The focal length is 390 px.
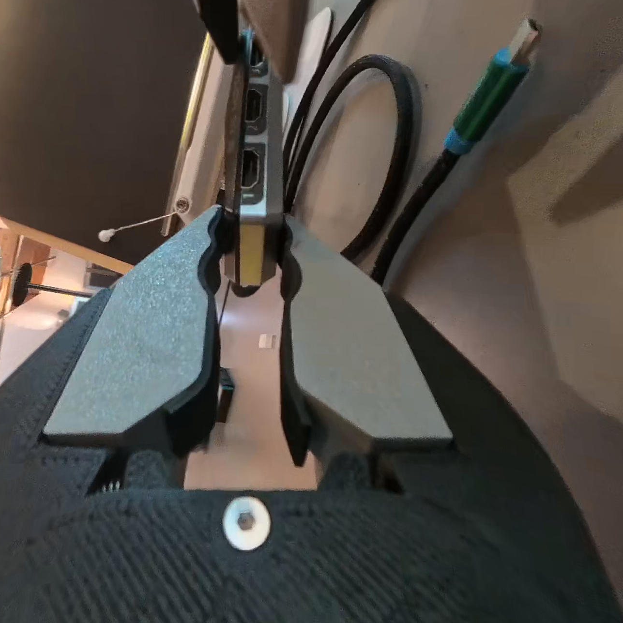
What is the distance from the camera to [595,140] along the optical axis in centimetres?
11.4

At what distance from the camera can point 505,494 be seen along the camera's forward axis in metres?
0.067

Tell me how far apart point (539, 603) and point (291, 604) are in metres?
0.028

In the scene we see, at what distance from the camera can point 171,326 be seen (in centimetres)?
8.2

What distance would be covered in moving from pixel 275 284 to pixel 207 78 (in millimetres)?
177

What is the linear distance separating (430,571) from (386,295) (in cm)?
5.6

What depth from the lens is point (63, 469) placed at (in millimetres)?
59

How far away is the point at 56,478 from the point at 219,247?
7.9 cm

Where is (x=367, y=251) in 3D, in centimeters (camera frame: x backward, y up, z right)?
(-21.2, 3.4, 2.8)

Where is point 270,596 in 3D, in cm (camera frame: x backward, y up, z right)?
(-4.9, -3.1, -0.5)

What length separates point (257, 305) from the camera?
0.377m

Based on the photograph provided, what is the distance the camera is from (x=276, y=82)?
125 mm

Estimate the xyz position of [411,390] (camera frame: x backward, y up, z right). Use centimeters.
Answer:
(-7.8, -1.3, 1.8)

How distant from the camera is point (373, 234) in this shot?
20.2cm

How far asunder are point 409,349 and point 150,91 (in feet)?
1.016

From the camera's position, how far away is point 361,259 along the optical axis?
0.215 m

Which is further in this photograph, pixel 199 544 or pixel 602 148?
pixel 602 148

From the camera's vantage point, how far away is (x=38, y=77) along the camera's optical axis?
0.297 m

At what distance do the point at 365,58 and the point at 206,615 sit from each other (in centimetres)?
26.1
